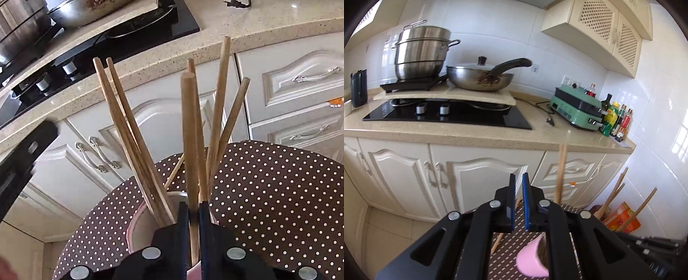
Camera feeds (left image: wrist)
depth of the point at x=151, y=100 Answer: In camera coordinates, the point at x=151, y=100 has a depth of 50.7 cm.
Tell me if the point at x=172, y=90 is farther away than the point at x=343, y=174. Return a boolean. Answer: True
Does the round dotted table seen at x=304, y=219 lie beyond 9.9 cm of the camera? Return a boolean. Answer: True
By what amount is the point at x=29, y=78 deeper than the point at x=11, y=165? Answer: How much farther the point at x=29, y=78 is than the point at x=11, y=165 from the camera: 53.6 cm.
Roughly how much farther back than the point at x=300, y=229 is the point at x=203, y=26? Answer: The front-to-back separation from the point at x=300, y=229 back to the point at x=203, y=26 is 23.1 cm.
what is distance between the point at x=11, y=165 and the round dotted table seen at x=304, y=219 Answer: Straight-line distance, the point at x=11, y=165 to the round dotted table seen at x=304, y=219: 30.7 cm.
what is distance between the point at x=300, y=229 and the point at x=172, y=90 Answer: The 3D distance between the point at x=300, y=229 and the point at x=172, y=90 comes to 36.8 cm.
